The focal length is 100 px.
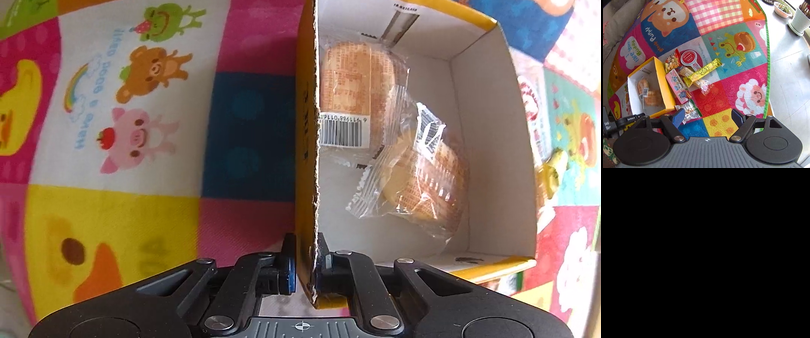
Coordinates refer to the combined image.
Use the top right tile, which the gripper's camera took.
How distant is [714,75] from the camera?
321 mm

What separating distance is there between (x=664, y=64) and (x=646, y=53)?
101mm

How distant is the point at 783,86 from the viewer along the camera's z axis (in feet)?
2.52

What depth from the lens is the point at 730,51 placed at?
1.066ft

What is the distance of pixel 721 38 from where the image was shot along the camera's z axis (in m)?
0.33

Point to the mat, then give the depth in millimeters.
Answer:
[719, 101], 304 millimeters

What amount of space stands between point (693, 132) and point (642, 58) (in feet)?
1.18

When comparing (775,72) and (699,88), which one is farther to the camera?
(775,72)

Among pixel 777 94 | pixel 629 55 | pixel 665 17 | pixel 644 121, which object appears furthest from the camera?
pixel 777 94

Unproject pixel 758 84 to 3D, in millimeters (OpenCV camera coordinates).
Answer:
(173, -12, 293)

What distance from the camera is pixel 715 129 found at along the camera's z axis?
0.29 metres

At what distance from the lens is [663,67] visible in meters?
0.33

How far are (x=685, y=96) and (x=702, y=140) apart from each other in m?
0.25

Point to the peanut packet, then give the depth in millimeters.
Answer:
(689, 112), 293 millimeters

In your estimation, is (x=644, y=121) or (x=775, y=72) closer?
(x=644, y=121)

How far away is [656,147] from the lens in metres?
0.04

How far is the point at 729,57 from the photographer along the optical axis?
32.3 centimetres

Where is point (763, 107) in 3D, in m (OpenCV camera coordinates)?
(0.185, 0.065, 0.279)

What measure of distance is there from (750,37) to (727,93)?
24.1cm
